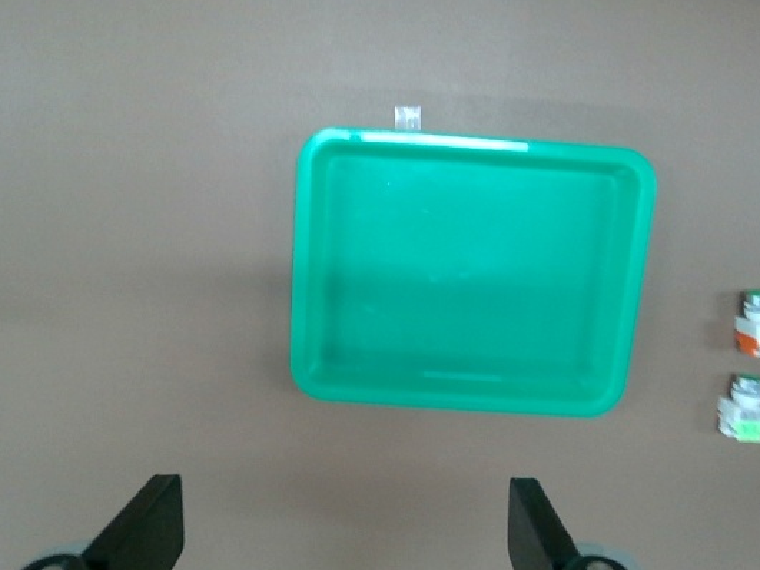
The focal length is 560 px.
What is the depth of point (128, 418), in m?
0.592
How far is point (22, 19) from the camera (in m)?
0.513
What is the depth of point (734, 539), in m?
0.617
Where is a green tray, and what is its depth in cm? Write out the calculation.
Pixel: (468, 269)
Endpoints: (294, 261), (640, 285)
Apparent size = √((640 - 294)² + (285 - 261)²) = 347 px
True size ≈ 33.4 cm
Depth = focal length × true size / apparent size = 560 × 33.4 / 347 = 53.9 cm
